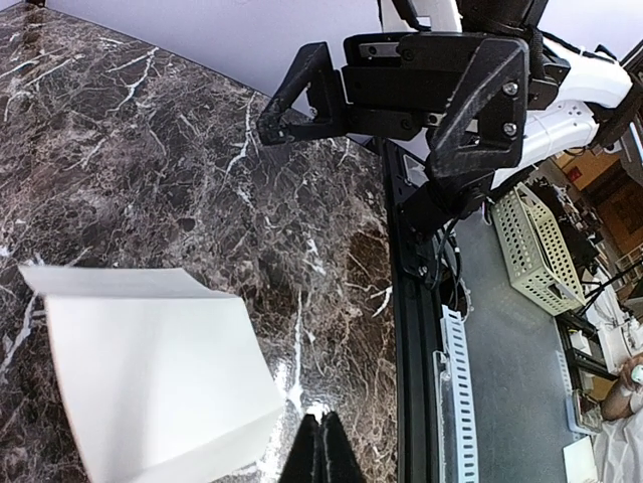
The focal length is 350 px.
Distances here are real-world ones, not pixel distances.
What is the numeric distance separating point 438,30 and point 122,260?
0.918 ft

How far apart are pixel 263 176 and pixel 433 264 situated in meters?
0.26

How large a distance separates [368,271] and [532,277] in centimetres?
37.3

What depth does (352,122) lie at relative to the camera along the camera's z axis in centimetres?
22.5

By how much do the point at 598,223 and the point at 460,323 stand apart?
3.94 m

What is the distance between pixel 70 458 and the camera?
6.03 inches

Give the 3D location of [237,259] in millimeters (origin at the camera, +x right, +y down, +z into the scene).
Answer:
(-69, 15, 312)

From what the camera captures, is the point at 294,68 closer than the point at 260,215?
Yes

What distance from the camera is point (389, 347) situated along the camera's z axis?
34.7 cm

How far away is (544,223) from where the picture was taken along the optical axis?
2.467 feet

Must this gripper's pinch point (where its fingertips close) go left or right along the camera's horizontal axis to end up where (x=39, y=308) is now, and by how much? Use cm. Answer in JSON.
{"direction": "left", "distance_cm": 20.2}

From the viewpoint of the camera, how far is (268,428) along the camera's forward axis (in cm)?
21.5

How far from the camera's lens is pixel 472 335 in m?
0.43

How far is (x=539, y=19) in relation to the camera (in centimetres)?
19.0

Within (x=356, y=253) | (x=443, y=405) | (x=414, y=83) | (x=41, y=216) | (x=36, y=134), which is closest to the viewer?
(x=414, y=83)

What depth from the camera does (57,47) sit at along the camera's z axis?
33.0cm

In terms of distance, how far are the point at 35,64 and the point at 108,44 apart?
4.69 inches

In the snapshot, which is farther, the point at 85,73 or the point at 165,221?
the point at 85,73

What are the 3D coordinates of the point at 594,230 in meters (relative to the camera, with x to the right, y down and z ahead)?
(3.150, -0.132, 2.974)

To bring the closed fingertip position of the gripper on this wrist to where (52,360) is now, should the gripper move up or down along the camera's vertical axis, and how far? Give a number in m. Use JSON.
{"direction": "down", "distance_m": 0.027}

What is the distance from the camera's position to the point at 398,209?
48.0 cm

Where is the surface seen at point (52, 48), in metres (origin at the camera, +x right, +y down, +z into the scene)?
(-0.355, -0.263, 0.324)

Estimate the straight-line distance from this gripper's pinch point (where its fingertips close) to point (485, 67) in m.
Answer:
0.15

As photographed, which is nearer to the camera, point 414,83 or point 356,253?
point 414,83

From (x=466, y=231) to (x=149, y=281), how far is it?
534 mm

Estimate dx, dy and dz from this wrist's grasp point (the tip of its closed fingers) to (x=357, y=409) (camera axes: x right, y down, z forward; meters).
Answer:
(0.037, 0.096, 0.193)

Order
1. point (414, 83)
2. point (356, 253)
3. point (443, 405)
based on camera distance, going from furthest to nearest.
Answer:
point (356, 253)
point (443, 405)
point (414, 83)
